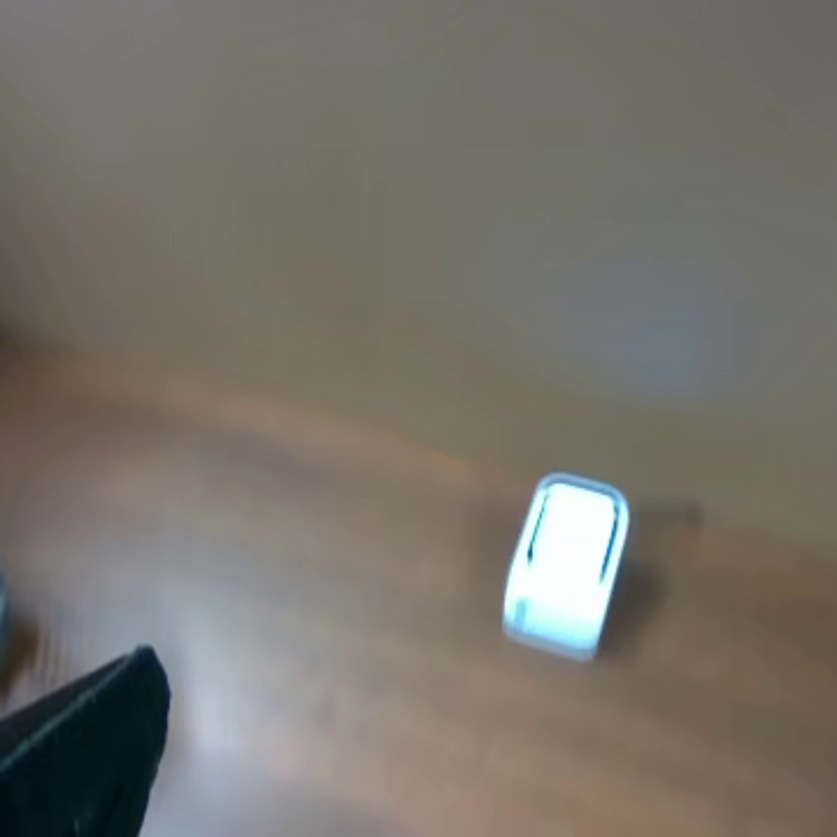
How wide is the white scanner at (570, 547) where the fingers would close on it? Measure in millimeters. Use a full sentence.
The white scanner at (570, 547) is roughly 90 millimeters across.
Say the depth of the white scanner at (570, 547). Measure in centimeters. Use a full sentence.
The estimated depth of the white scanner at (570, 547) from the camera is 67.4 centimeters.
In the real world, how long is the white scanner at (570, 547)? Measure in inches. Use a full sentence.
The longest measurement of the white scanner at (570, 547) is around 6.2 inches.
